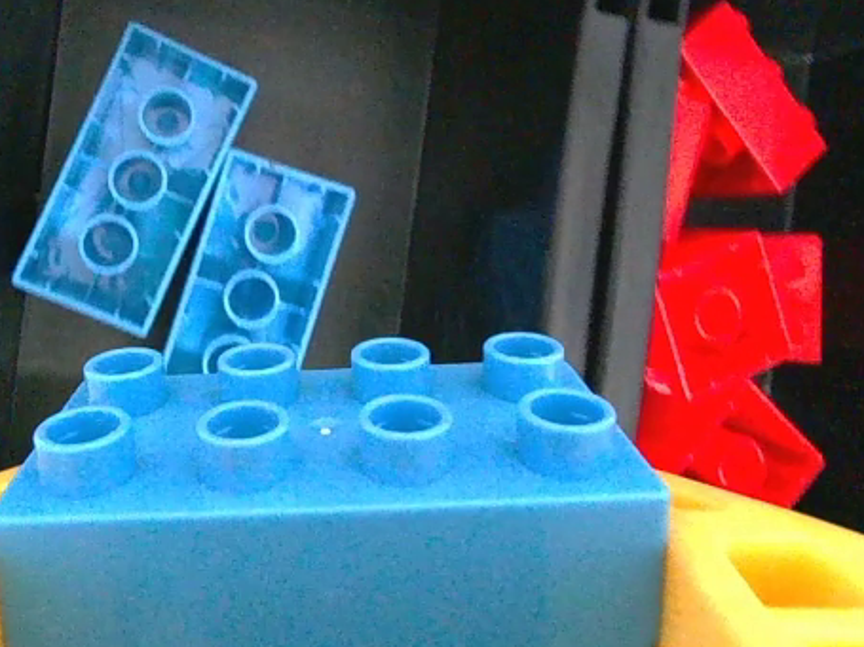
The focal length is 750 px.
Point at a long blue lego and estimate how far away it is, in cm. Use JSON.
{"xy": [169, 109], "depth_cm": 17.0}
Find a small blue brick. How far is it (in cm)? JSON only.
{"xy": [280, 219], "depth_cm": 17.5}
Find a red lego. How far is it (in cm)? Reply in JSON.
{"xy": [764, 141], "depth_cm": 18.9}
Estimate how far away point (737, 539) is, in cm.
6.8
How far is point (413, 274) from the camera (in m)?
0.198
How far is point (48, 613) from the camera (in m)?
0.064
